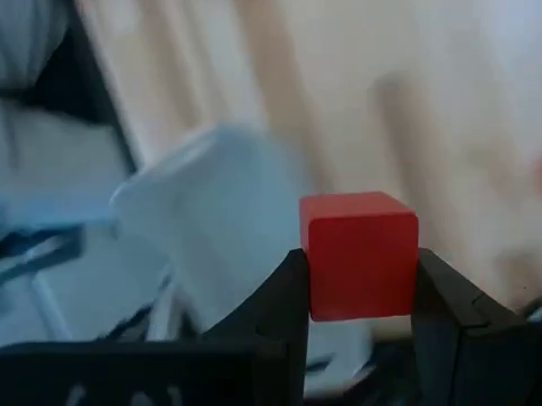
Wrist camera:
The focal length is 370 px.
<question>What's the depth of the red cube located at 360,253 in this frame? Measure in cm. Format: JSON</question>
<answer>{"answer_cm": 8.9}</answer>
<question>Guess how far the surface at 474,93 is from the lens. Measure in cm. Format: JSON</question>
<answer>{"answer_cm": 24.9}</answer>
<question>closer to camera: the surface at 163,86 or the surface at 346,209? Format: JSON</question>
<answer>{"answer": "surface at 346,209"}</answer>
